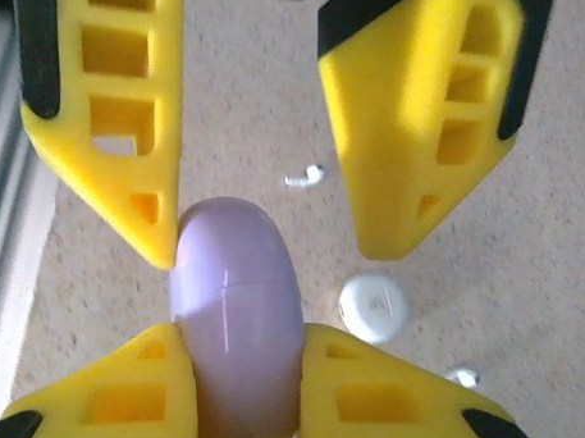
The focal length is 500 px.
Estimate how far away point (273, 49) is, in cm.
44.4
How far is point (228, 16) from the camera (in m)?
0.447
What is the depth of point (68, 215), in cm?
34.7
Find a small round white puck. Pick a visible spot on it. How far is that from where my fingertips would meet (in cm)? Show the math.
Where the fingertips would meet: pixel (248, 355), depth ≈ 9.3 cm
Small round white puck: pixel (371, 299), depth ≈ 35.4 cm
Forward = object depth - fingertip depth = 35.4 - 9.3 = 26.1 cm
Right of the fingertips ≈ 9.1 cm
Down from the fingertips ≈ 5.7 cm
Distance = √(forward² + right² + down²) = √(26.1² + 9.1² + 5.7²) = 28.2 cm
